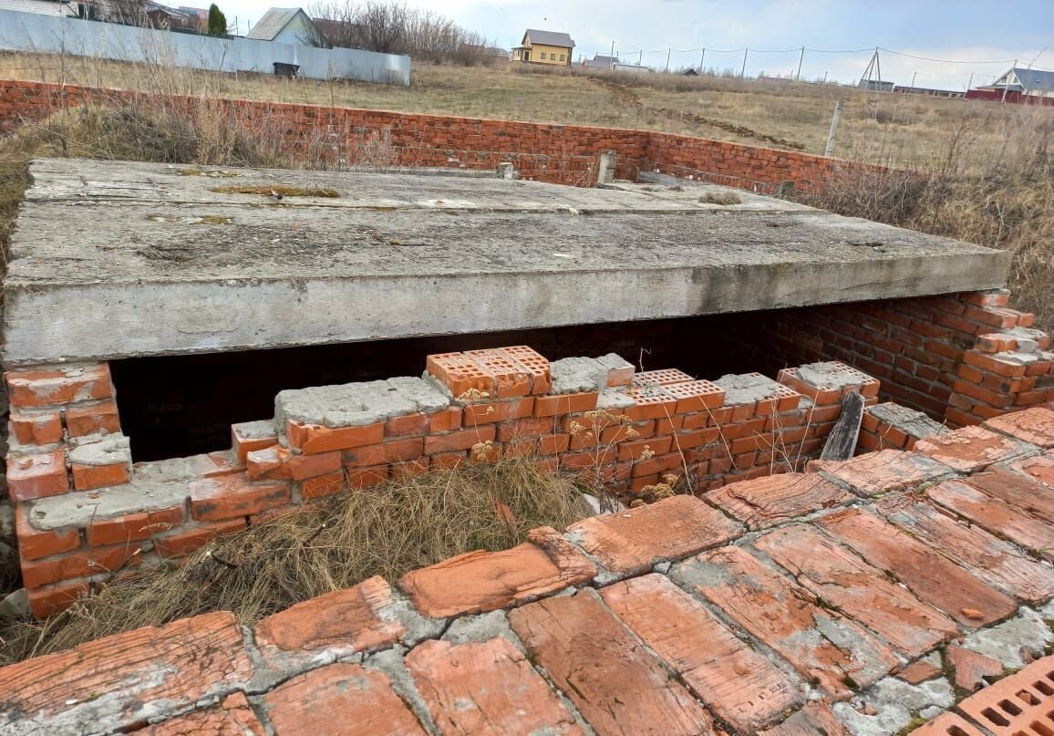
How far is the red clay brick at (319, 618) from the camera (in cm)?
136.3
